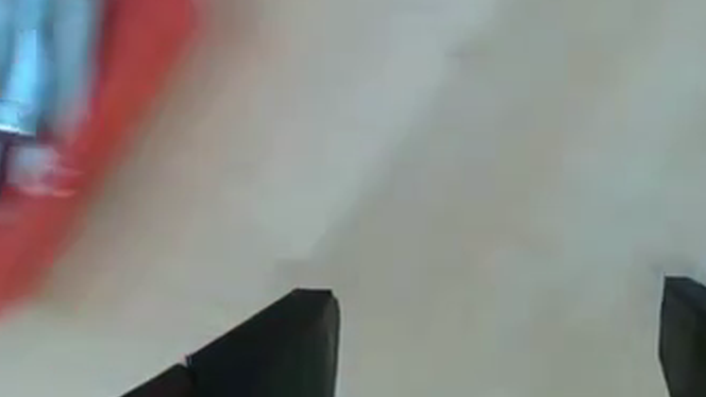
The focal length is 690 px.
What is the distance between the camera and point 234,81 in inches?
9.87

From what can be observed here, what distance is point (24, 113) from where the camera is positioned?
0.796 ft

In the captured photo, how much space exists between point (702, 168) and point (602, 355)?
75 millimetres

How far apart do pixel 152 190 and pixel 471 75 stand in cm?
12.1

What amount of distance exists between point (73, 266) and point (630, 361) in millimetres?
201

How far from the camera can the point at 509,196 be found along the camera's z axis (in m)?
0.239

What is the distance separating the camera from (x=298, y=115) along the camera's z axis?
24.8cm

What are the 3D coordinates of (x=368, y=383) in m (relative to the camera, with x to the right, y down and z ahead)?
(0.006, 0.066, 0.247)

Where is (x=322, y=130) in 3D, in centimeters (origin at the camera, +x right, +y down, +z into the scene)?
(-1.0, -2.4, 24.7)

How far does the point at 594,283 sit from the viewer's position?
236 mm

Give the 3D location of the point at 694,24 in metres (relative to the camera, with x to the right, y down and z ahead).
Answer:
(0.121, -0.062, 0.229)

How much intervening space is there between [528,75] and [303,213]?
0.308 ft

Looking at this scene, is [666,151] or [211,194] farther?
[211,194]

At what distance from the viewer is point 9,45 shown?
24.4cm

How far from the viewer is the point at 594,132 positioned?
0.235 metres

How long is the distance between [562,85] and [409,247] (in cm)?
7.9

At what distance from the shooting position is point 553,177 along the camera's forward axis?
0.237m

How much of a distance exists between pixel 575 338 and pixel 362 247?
8.2cm

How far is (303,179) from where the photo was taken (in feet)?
0.816
